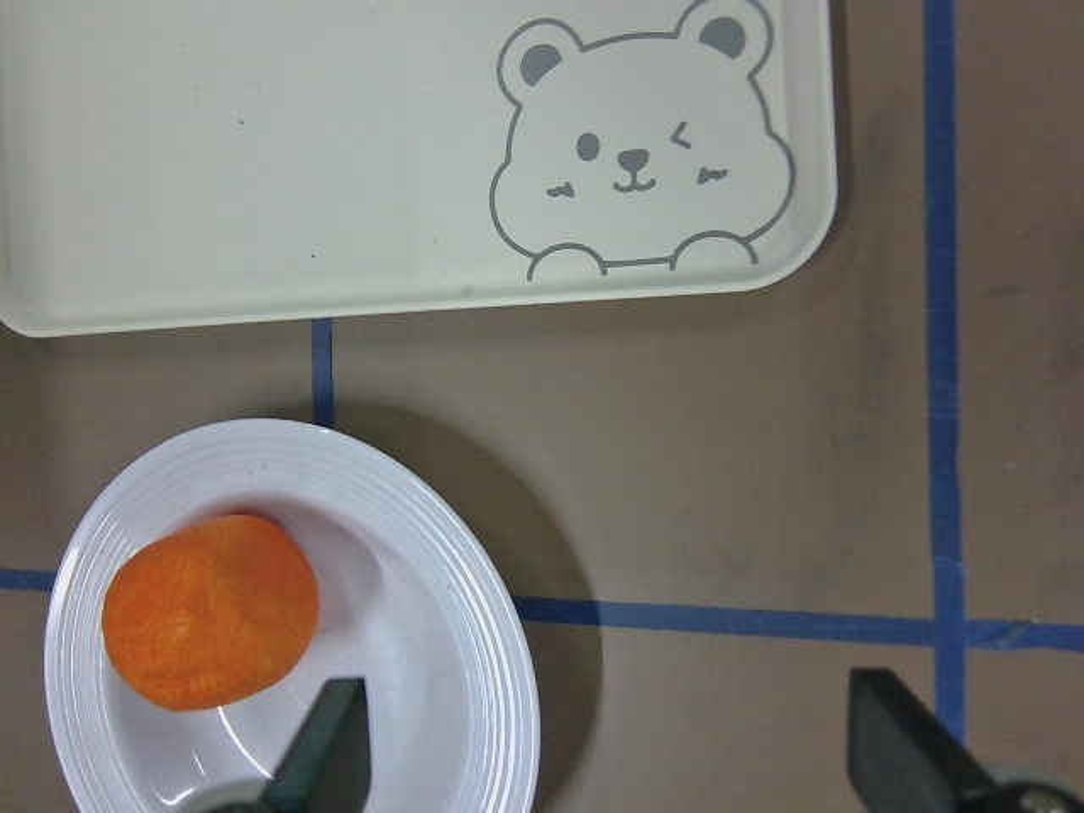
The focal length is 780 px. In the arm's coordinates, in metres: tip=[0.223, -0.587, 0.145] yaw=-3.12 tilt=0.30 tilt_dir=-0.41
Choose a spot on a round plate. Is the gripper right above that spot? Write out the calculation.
Round plate: pixel (419, 619)
Where the gripper would land: (681, 570)
Error right in the picture ≈ -0.103 m
Error up in the picture ≈ -0.021 m
Picture right, in the arm's axes = (cos(yaw), sin(yaw)) = (cos(-3.12), sin(-3.12)) = (-1.000, -0.022)
Picture up, in the arm's axes = (-sin(yaw), cos(yaw)) = (0.022, -1.000)
Move = error right * picture right + error up * picture up = -0.103 * (-1.000, -0.022) + (-0.021) * (0.022, -1.000) = (0.103, 0.023) m
New position = tip + move = (0.223, -0.587) + (0.103, 0.023) = (0.326, -0.564) m
Length of the move = sqrt(0.103^2 + 0.023^2) = 0.106 m
Lined up (within 0.02 m)? 0.106 >= 0.02, so no
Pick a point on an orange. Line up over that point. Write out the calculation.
Orange: pixel (212, 610)
Where the gripper would land: (681, 570)
Error right in the picture ≈ -0.155 m
Error up in the picture ≈ -0.007 m
Picture right, in the arm's axes = (cos(yaw), sin(yaw)) = (cos(-3.12), sin(-3.12)) = (-1.000, -0.022)
Picture up, in the arm's axes = (-sin(yaw), cos(yaw)) = (0.022, -1.000)
Move = error right * picture right + error up * picture up = -0.155 * (-1.000, -0.022) + (-0.007) * (0.022, -1.000) = (0.155, 0.010) m
New position = tip + move = (0.223, -0.587) + (0.155, 0.010) = (0.378, -0.577) m
Length of the move = sqrt(0.155^2 + 0.010^2) = 0.155 m
Lined up to begin with (within 0.02 m)? 0.155 >= 0.02, so no
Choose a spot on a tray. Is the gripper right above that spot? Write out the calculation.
Tray: pixel (239, 160)
Where the gripper would land: (681, 570)
Error right in the picture ≈ -0.181 m
Error up in the picture ≈ 0.172 m
Picture right, in the arm's axes = (cos(yaw), sin(yaw)) = (cos(-3.12), sin(-3.12)) = (-1.000, -0.022)
Picture up, in the arm's axes = (-sin(yaw), cos(yaw)) = (0.022, -1.000)
Move = error right * picture right + error up * picture up = -0.181 * (-1.000, -0.022) + 0.172 * (0.022, -1.000) = (0.185, -0.168) m
New position = tip + move = (0.223, -0.587) + (0.185, -0.168) = (0.408, -0.755) m
Length of the move = sqrt(0.185^2 + (-0.168)^2) = 0.250 m
Lined up (within 0.02 m)? 0.250 >= 0.02, so no
